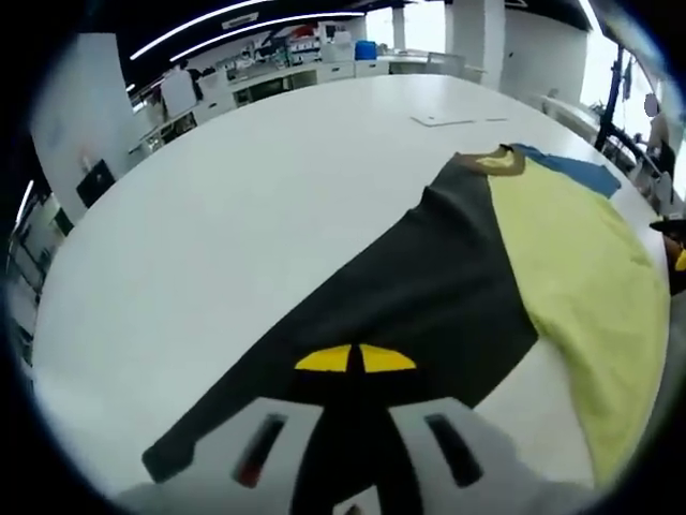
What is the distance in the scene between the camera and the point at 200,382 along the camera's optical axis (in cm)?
11.2

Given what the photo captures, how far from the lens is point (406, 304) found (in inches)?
5.48

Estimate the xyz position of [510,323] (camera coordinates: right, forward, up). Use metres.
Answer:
(0.106, 0.119, -0.048)

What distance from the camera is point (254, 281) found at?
163mm

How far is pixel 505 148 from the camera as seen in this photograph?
0.265 metres

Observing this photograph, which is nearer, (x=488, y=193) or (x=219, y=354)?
(x=219, y=354)

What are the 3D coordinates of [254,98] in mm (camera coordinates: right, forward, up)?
(-1278, 2245, 1991)

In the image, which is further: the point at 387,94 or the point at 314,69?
the point at 314,69

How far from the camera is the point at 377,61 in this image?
67.98 inches

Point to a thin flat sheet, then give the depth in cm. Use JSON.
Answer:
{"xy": [456, 118], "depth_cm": 35.6}

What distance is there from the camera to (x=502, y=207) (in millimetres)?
184

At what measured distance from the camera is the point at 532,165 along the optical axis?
0.235m

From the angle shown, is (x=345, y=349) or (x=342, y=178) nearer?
(x=345, y=349)

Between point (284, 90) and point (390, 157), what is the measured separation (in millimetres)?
3119

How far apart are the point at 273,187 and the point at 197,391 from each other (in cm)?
21.7

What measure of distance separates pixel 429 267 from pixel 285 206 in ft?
0.481

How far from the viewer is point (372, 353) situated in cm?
10.1

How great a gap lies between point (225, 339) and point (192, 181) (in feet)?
0.959

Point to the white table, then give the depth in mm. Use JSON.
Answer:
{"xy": [236, 215], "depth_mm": 216}
